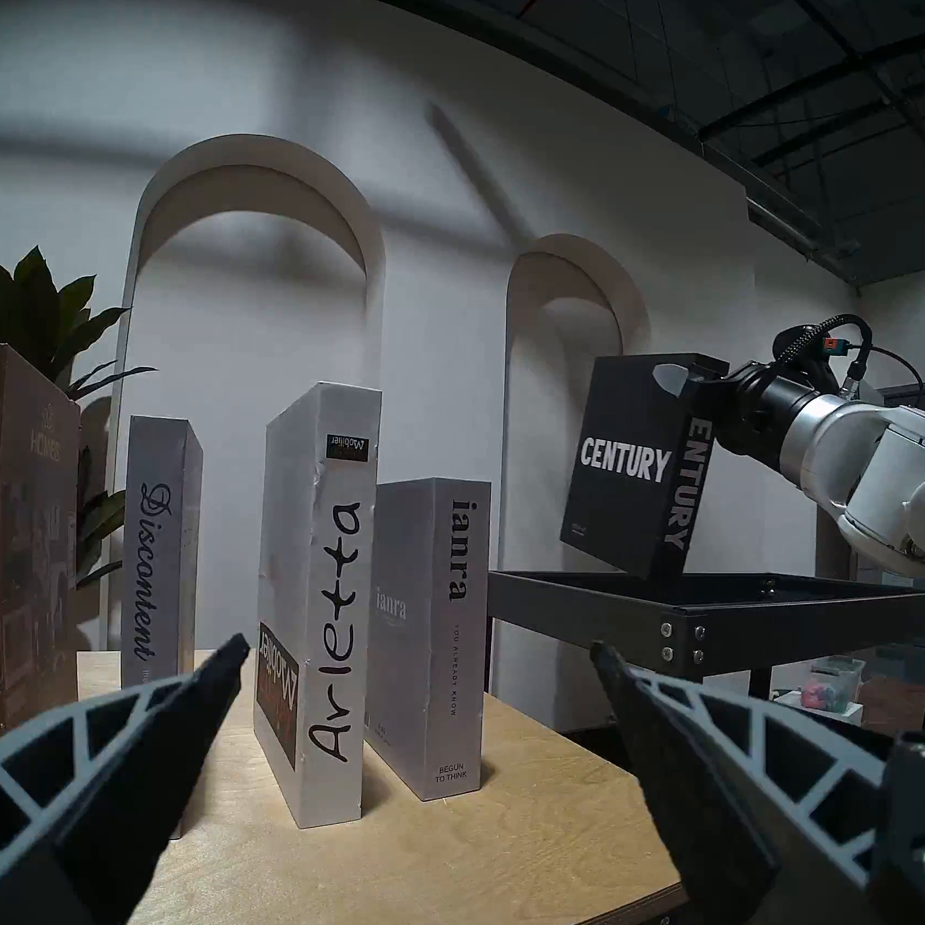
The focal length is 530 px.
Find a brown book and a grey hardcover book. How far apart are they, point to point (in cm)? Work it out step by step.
Brown book: pixel (5, 431), depth ≈ 24.9 cm
Grey hardcover book: pixel (428, 521), depth ≈ 36.1 cm
Difference in the image plane ≈ 22.3 cm
Depth difference = 36.1 - 24.9 = 11.2 cm
Total distance = √(difference in the image plane² + depth difference²) = √(22.3² + 11.2²) = 25.0 cm
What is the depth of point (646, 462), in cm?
51.9
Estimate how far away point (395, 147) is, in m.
1.783
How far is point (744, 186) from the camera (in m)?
2.847
